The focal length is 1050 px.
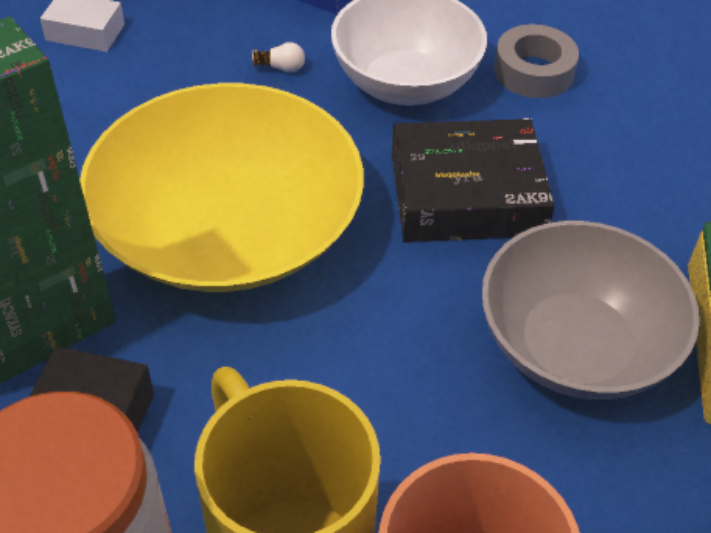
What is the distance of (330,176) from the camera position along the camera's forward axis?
2.034ft

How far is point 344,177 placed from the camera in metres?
0.609

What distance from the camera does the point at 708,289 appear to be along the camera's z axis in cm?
55.9

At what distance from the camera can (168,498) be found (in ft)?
1.673

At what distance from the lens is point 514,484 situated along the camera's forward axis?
42.5 cm

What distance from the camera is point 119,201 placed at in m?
0.607

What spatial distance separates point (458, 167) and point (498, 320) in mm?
107

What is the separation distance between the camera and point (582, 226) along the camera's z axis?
22.85 inches

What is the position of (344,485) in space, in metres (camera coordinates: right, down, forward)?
(-0.005, 0.099, 0.475)

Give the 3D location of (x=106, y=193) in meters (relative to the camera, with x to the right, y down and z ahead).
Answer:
(-0.142, -0.042, 0.601)

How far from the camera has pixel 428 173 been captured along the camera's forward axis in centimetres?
61.4

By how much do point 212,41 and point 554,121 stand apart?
242mm

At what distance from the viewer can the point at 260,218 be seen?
0.621 meters

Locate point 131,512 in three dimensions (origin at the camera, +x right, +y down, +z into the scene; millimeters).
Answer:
(-74, 81, 351)
